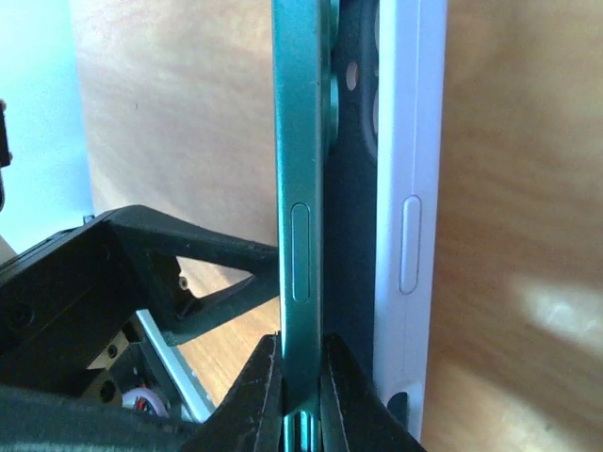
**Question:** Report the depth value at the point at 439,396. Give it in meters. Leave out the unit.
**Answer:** 0.104

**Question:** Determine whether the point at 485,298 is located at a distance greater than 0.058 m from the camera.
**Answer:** Yes

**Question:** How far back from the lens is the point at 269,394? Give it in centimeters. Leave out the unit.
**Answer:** 6.5

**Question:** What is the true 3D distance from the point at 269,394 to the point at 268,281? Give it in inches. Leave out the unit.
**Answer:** 3.3

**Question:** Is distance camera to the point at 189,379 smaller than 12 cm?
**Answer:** No

